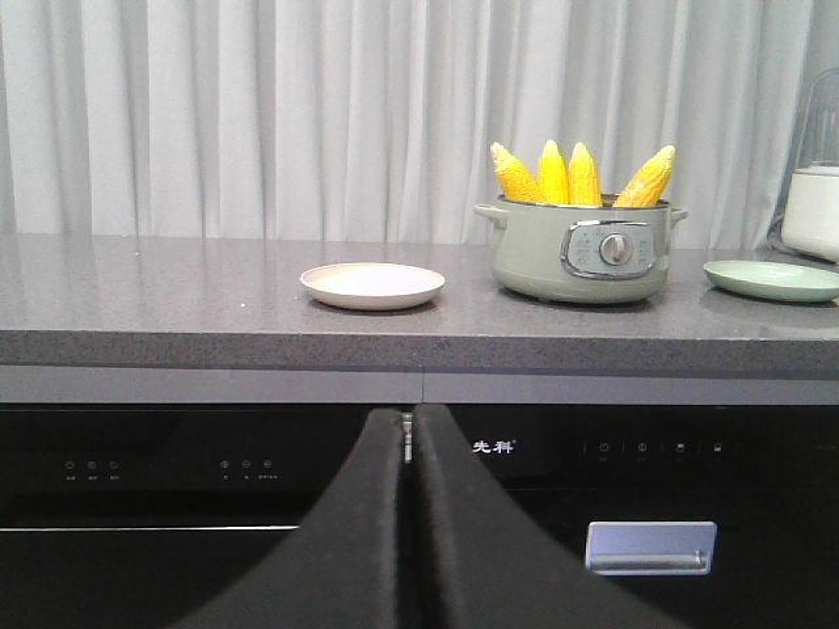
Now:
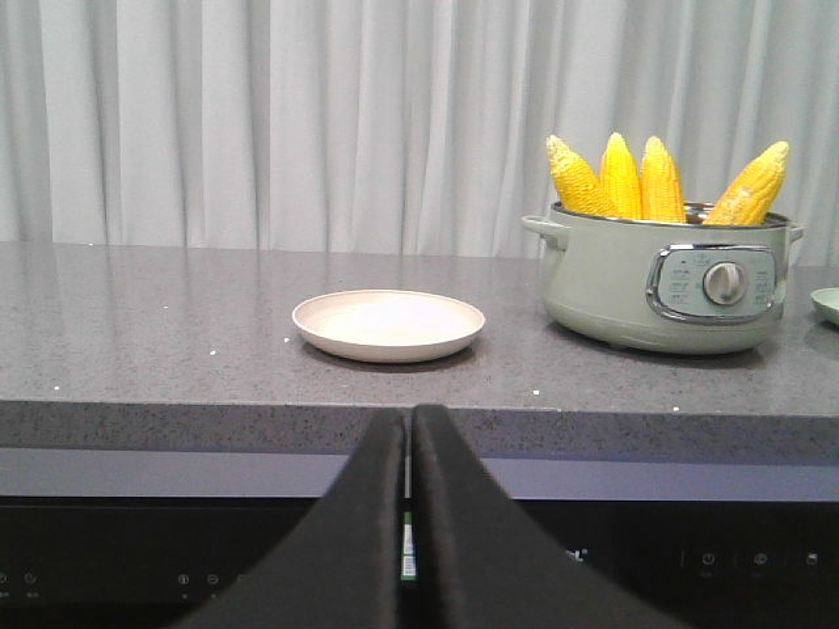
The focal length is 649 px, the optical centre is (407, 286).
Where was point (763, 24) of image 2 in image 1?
[681, 49]
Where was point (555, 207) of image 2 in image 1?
[500, 198]
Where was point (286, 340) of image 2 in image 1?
[296, 297]
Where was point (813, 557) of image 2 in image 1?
[681, 446]
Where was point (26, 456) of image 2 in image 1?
[115, 372]
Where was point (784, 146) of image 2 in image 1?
[671, 148]
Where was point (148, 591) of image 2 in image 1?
[200, 472]
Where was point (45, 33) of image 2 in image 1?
[87, 59]
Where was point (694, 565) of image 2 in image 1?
[593, 451]
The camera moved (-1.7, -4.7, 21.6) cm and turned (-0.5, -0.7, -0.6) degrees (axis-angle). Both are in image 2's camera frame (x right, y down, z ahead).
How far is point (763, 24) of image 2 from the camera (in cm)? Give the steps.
Match in image 1: (681, 49)
Lens distortion: small
With the camera's turn undone = (681, 49) rotated by (0.5, 0.7, 0.6) degrees = (694, 44)
Disparity in x = 694 − 763 = -69 px
Pixels from centre = 694 − 407 = 287 px
Depth = (focal length × move right − pixels from centre × move ahead) / disparity = (649 × (-1.7) − 287 × 21.6) / (-69) = (-1103.3 − 6199.2) / (-69) = -7302.5 / (-69) = 105.8 cm
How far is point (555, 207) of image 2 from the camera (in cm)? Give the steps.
Match in image 1: (500, 198)
Lens distortion: small
With the camera's turn undone = (500, 198) rotated by (0.5, 0.7, 0.6) degrees = (509, 193)
Disparity in x = 509 − 555 = -46 px
Pixels from centre = 509 − 407 = 102 px
Depth = (focal length × move right − pixels from centre × move ahead) / disparity = (649 × (-1.7) − 102 × 21.6) / (-46) = (-1103.3 − 2203.2) / (-46) = -3306.5 / (-46) = 71.9 cm
